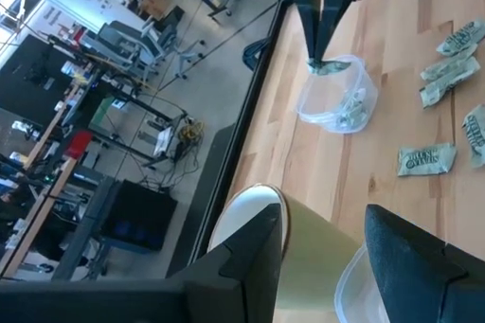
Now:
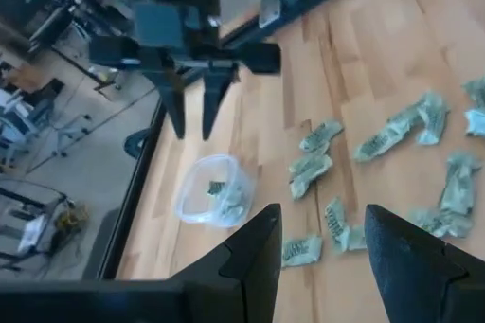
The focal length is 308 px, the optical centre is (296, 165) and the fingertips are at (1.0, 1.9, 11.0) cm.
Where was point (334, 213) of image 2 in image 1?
[477, 122]
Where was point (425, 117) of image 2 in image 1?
out of view
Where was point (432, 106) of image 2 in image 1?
out of view
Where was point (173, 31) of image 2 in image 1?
out of view
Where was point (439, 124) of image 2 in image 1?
out of view
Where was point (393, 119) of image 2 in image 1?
out of view
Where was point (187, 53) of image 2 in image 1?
out of view
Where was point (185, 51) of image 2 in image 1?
out of view
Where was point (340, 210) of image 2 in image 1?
out of view
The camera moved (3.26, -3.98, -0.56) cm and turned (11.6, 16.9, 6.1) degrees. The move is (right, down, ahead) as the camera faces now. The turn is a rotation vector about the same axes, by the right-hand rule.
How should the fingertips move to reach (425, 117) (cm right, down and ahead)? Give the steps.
Match in image 1: out of view, so can't triangulate
Depth ≈ 30.6 cm
Right of the camera = (x - centre x) · depth / focal length = (425 - 296) · 30.6 / 308 = 12.8 cm
Down from the camera = (y - centre y) · depth / focal length = (117 - 165) · 30.6 / 308 = -4.8 cm
From the fingertips = (right, down, depth) - fingertips = (12.8, -4.8, 30.6) - (1.0, 1.9, 11.0) = (11.8, -6.7, 19.6) cm
Is that point where the fingertips would close? no
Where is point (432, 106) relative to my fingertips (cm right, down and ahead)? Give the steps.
Match in image 1: out of view, so can't triangulate
Depth ≈ 30.9 cm
Right of the camera = (x - centre x) · depth / focal length = (432 - 296) · 30.9 / 308 = 13.6 cm
Down from the camera = (y - centre y) · depth / focal length = (106 - 165) · 30.9 / 308 = -5.9 cm
From the fingertips = (right, down, depth) - fingertips = (13.6, -5.9, 30.9) - (1.0, 1.9, 11.0) = (12.6, -7.8, 19.9) cm
Is that point where the fingertips would close? no
